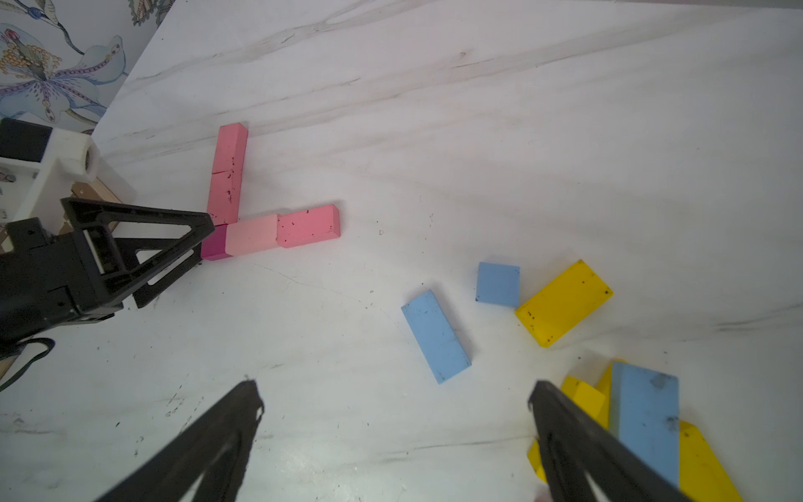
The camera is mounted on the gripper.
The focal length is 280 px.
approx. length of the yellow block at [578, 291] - 0.06 metres
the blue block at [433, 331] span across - 0.03 metres
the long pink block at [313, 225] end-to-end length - 0.06 metres
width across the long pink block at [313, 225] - 0.03 metres
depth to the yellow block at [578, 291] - 0.20 metres
